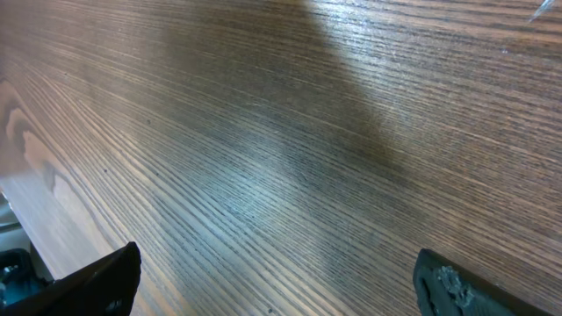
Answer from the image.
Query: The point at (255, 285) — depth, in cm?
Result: About 16.8 cm.
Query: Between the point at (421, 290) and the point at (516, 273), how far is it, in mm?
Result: About 35 mm.
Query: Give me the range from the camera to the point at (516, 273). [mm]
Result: About 95 mm.
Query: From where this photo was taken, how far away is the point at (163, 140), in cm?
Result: About 20.6 cm.
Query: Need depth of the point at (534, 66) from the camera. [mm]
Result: About 86 mm.
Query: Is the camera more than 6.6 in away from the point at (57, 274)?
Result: Yes.
